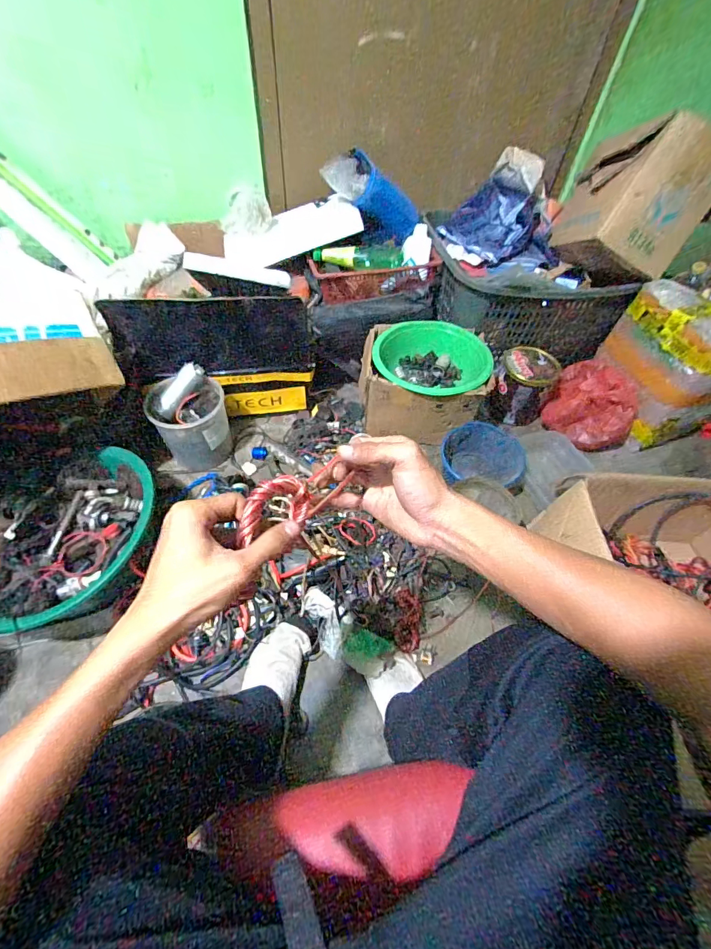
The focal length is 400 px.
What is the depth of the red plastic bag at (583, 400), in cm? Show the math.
Edges: (616, 368), (575, 447)
True size ≈ 23.9 cm
Size in pixels = √((616 − 575)² + (447 − 368)²) = 89 px
Depth = focal length × true size ÷ size in pixels = 400 × 23.9 ÷ 89 = 107.4 cm
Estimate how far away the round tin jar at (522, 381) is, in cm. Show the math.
Edges: (524, 346), (524, 425)
True size ≈ 21.9 cm
Size in pixels = 425 − 346 = 79 px
Depth = focal length × true size ÷ size in pixels = 400 × 21.9 ÷ 79 = 110.9 cm
